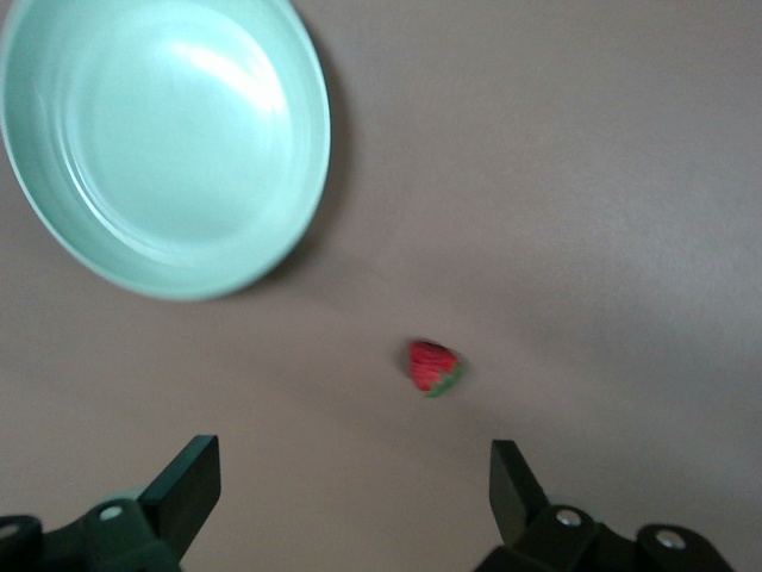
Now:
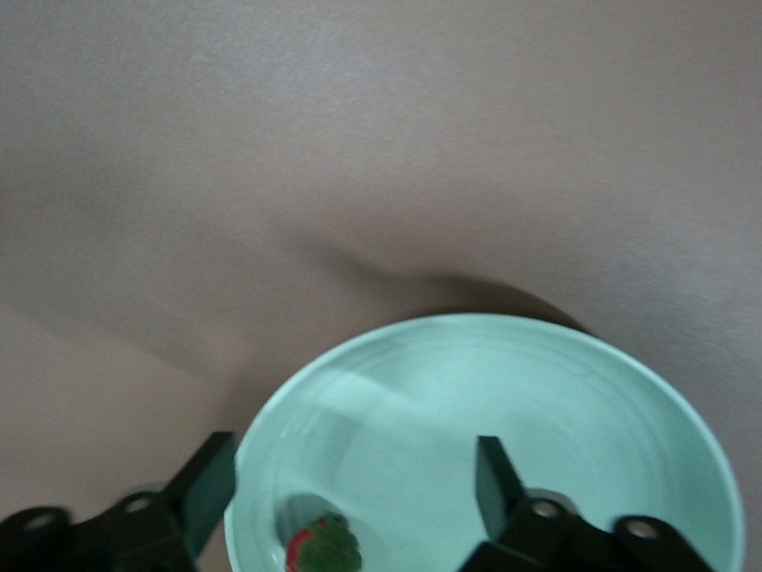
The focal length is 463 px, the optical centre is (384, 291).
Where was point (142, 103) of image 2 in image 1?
out of view
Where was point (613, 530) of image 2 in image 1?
on the gripper
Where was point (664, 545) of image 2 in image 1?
on the gripper
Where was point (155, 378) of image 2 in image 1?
out of view
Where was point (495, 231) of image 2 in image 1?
out of view
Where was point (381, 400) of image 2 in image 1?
[104, 40]
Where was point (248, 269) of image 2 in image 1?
out of view
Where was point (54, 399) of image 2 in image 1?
out of view
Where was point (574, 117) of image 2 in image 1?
out of view
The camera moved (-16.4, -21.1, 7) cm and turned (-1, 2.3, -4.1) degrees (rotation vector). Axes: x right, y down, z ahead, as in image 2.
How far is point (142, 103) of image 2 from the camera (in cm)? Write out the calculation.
Same point in image 1: out of view, so can't triangulate
Depth ~ 17.3 cm
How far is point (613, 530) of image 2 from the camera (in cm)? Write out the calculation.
Same point in image 1: it moves with the camera, so can't triangulate
Depth ~ 10.0 cm
